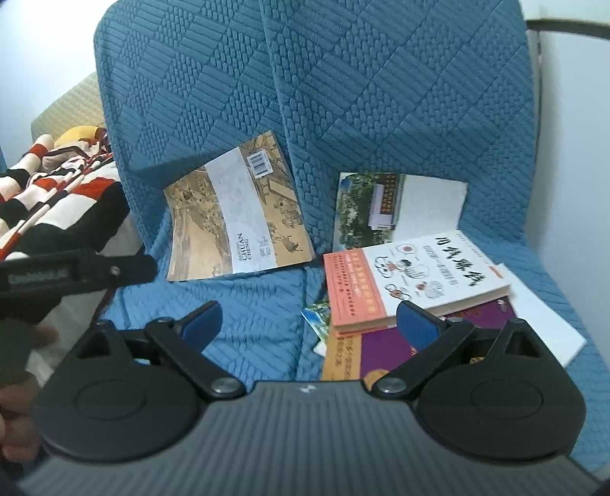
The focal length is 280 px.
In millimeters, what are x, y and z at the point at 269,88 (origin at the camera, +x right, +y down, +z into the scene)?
(-56, -205, 335)

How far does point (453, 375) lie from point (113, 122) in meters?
0.58

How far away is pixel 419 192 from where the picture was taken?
36.3 centimetres

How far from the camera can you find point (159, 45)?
1.059 feet

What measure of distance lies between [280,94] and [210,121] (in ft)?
0.39

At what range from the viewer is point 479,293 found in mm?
223

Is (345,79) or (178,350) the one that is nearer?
(178,350)

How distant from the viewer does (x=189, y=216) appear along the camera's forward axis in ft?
1.40

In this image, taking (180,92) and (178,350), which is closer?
(178,350)

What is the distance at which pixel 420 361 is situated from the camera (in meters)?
0.07

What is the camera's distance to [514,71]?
10.18 inches

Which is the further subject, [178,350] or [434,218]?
[434,218]

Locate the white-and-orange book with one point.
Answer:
(416, 281)

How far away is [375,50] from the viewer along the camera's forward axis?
292 millimetres

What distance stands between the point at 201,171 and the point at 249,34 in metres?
0.22

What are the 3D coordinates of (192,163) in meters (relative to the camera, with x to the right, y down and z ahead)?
(-0.189, -0.126, 0.410)

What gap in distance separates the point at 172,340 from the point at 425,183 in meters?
0.36

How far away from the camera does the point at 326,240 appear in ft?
1.22
